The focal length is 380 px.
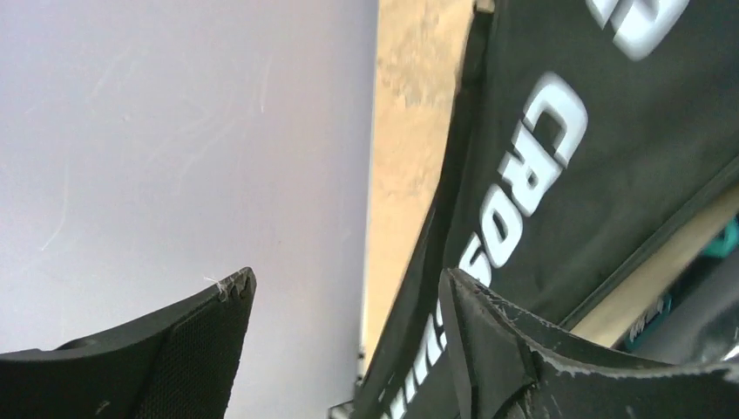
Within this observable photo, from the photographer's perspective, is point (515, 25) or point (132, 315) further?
point (132, 315)

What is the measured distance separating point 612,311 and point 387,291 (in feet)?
0.81

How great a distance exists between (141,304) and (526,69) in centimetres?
38.0

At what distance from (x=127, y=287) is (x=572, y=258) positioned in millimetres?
362

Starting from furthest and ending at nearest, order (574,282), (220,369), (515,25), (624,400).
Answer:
(515,25), (574,282), (220,369), (624,400)

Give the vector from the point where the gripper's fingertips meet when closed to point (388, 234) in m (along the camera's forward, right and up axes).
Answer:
(0.287, 0.023, 0.001)

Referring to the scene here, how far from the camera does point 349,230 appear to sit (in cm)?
48.3

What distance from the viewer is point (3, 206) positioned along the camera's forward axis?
27.4cm

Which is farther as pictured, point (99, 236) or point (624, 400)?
point (99, 236)

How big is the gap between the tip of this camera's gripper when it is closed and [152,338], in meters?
0.08

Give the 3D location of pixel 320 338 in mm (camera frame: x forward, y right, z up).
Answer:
(472, -69, -158)

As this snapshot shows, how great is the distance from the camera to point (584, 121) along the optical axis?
0.24 meters

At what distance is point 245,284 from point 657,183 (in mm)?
218

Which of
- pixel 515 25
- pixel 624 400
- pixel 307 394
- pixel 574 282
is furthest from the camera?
pixel 307 394

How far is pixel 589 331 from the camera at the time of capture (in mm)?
233

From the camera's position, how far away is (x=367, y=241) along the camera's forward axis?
19.17 inches

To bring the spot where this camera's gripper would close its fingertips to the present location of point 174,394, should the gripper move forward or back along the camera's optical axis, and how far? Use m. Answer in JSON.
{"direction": "back", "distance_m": 0.063}

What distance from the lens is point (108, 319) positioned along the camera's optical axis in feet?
1.05

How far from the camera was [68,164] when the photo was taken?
0.30 metres

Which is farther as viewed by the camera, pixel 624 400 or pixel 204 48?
pixel 204 48

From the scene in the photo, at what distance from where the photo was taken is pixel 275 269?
42.4cm

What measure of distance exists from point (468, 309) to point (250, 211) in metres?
0.32

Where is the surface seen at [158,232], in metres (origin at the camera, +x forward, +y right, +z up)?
(0.343, -0.200, -0.018)

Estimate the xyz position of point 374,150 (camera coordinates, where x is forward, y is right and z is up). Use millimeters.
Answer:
(455, -1, 76)

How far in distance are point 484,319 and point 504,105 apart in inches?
8.96

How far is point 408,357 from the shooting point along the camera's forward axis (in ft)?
1.21

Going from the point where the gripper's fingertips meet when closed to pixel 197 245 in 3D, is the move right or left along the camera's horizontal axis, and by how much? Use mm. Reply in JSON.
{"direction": "left", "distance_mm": 167}
